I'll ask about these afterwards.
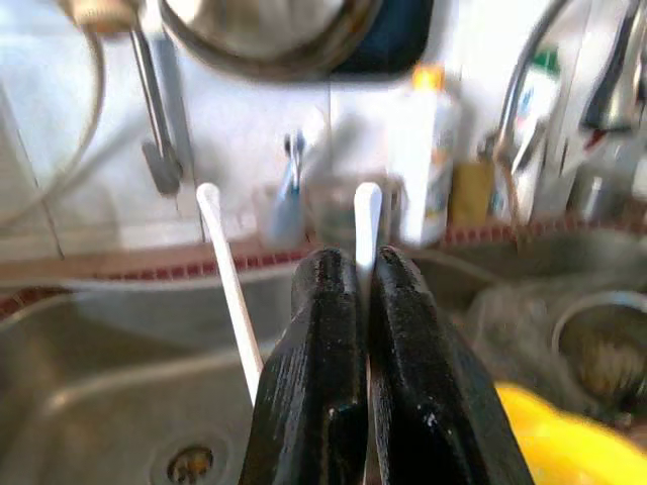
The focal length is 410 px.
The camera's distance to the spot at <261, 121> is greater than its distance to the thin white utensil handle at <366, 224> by 45 centimeters.
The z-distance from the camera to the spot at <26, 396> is 47 centimeters.
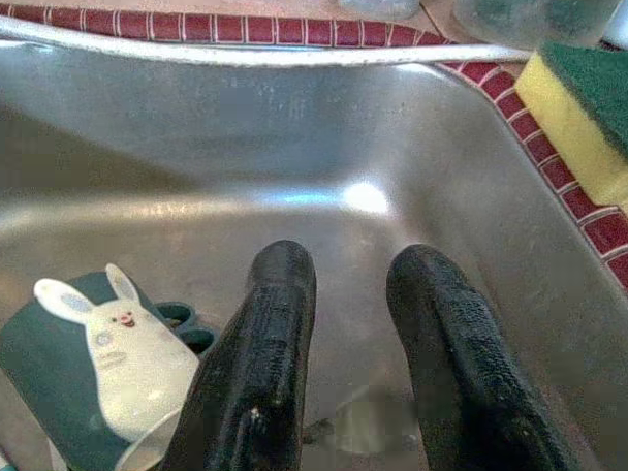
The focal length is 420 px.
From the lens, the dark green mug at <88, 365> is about 21 centimeters away.
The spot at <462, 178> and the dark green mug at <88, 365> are 25 centimeters apart.
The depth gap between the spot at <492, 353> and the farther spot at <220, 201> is 29 centimeters.
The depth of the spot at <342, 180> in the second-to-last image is 57 centimeters.
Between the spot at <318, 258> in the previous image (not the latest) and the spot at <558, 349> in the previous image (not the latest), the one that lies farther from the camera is the spot at <558, 349> in the previous image (not the latest).
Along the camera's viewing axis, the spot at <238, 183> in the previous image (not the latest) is 57 centimeters out.
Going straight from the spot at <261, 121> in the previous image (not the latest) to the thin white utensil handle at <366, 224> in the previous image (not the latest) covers 49 centimeters.
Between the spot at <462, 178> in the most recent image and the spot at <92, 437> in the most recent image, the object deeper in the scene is the spot at <462, 178> in the most recent image.
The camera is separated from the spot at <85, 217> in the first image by 54 centimeters.
